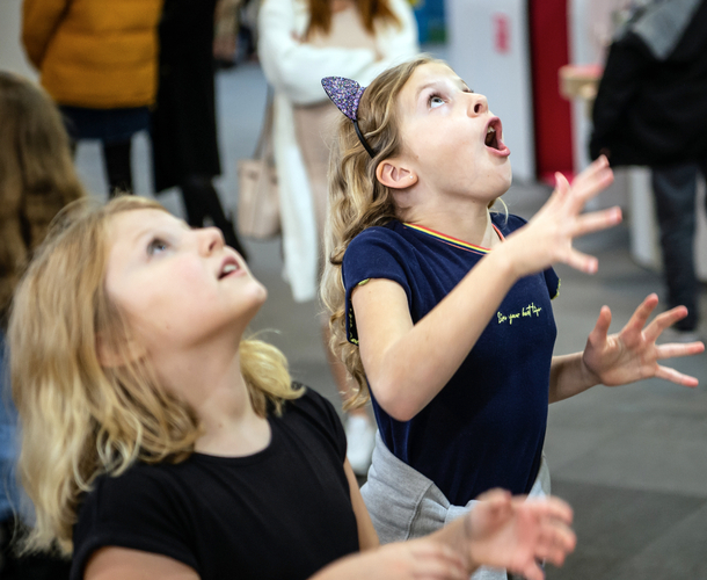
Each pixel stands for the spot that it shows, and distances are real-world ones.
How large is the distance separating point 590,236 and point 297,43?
11.3 ft

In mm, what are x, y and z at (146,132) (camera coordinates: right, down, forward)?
(-1031, -783, 4270)

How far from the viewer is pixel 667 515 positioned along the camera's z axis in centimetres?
254

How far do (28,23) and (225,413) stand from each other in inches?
115

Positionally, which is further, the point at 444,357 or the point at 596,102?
the point at 596,102

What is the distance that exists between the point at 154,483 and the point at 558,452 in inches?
84.4

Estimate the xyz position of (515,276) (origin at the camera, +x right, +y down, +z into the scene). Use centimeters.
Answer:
(19, -2, 103)

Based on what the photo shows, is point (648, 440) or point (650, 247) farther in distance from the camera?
point (650, 247)

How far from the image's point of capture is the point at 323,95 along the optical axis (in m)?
2.79

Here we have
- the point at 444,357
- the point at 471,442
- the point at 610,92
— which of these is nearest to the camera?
the point at 444,357

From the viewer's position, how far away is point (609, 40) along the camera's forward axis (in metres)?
5.36

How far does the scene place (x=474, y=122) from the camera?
1.27m

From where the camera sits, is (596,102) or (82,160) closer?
(596,102)

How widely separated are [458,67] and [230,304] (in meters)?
7.75

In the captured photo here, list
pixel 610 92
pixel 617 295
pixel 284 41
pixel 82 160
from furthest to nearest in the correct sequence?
pixel 82 160 > pixel 617 295 > pixel 610 92 > pixel 284 41

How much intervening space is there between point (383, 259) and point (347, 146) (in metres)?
0.33

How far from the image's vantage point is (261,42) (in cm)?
290

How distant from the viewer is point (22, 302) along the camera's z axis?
123cm

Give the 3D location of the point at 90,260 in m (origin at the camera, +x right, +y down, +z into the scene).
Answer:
(-0.36, -0.04, 1.19)

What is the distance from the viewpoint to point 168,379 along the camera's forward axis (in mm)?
1181

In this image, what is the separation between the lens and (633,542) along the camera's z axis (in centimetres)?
242

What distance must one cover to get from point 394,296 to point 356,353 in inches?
11.6

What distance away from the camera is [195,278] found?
1.15m
